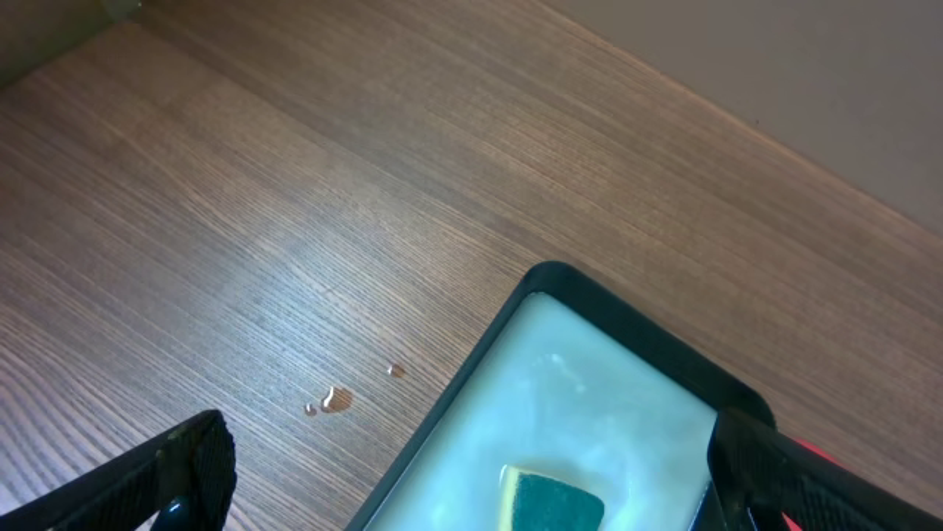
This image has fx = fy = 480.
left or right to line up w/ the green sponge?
right
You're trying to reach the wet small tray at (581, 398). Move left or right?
right
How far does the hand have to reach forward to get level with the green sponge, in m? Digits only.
0.112
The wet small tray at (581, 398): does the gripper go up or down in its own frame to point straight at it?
down
